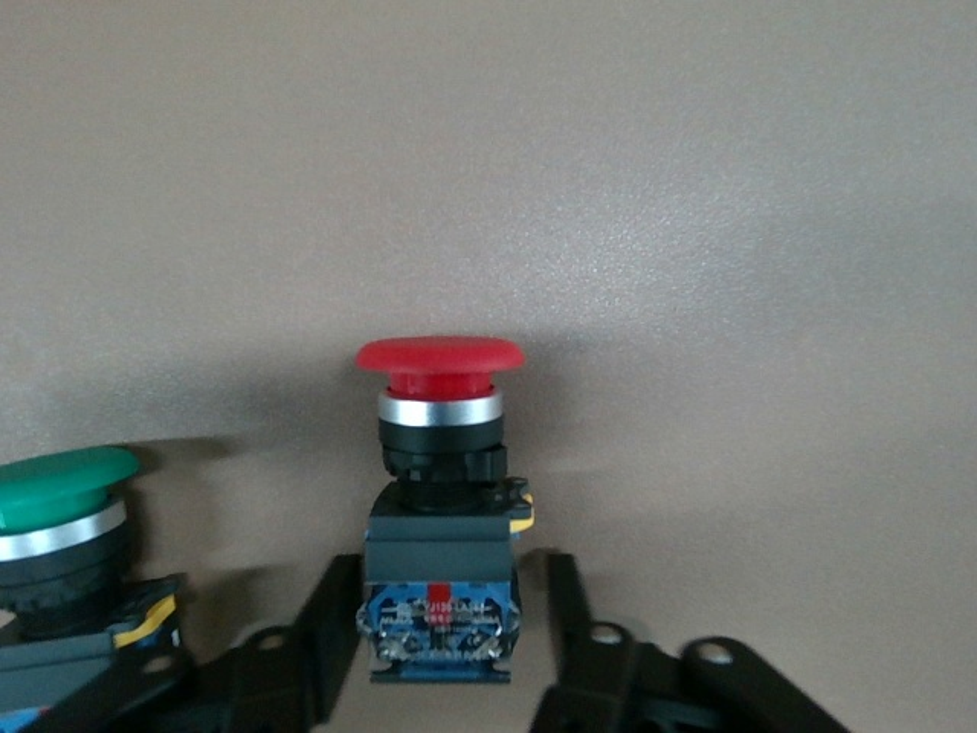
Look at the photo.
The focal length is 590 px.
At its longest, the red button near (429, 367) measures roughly 4 cm.
